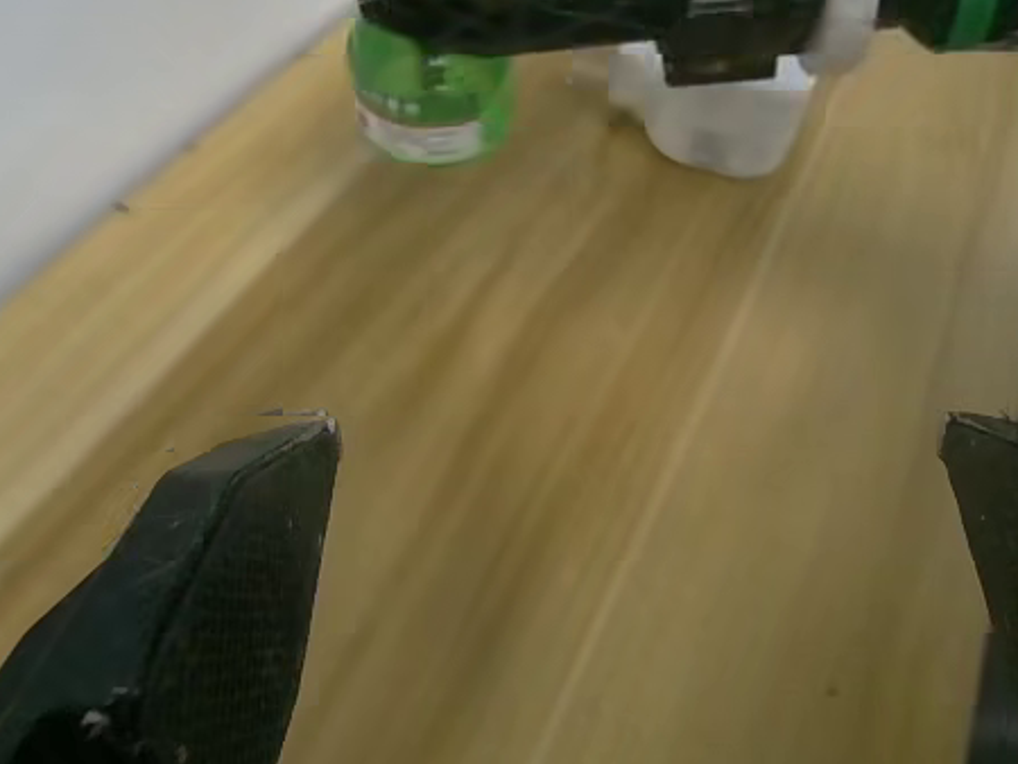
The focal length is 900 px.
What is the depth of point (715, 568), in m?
0.243
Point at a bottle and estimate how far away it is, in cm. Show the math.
Position in the image: (428, 107)
Opposite edges: (353, 82), (508, 124)
Size in pixels = √((508 - 353)² + (124 - 82)²) = 161 px
Real size ≈ 4.5 cm
Distance from the camera = focal length × real size / size in pixels = 900 × 4.5 / 161 = 25.2 cm
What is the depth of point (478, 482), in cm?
24.8
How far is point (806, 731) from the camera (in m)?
0.221
